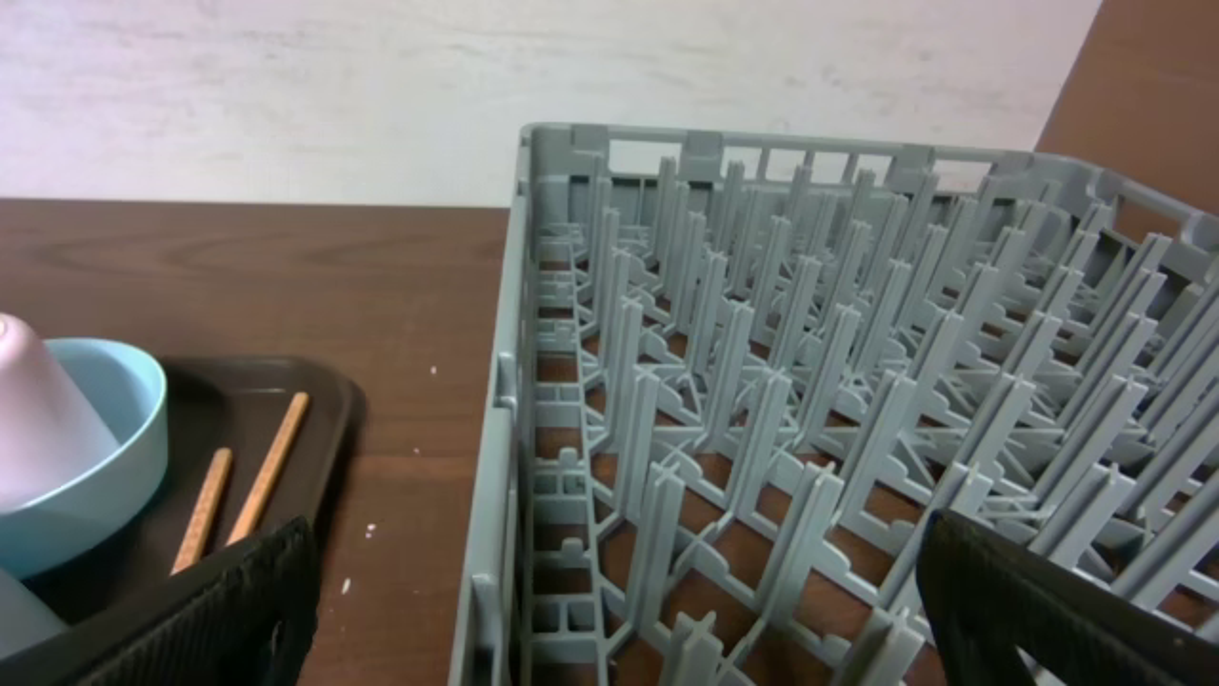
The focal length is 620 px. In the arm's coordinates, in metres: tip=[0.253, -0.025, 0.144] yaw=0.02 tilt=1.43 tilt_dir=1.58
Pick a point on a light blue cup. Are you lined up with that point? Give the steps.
Light blue cup: at (61, 523)
Where the gripper would land, going straight down: below the image
Error right in the image ≈ -0.203 m
Error up in the image ≈ 0.099 m
Image right, in the arm's axes = (cos(yaw), sin(yaw)) = (cos(0.02), sin(0.02)) = (1.000, 0.020)
Image up, in the arm's axes = (-sin(yaw), cos(yaw)) = (-0.020, 1.000)
Move = error right × image right + error up × image up = -0.203 × (1.000, 0.020) + 0.099 × (-0.020, 1.000) = (-0.205, 0.095) m
Target = tip + move = (0.253, -0.025) + (-0.205, 0.095) = (0.048, 0.070) m
Distance to move = √((-0.205)² + 0.095²) = 0.226 m
Lined up (within 0.02 m)? 0.226 ≥ 0.02, so no
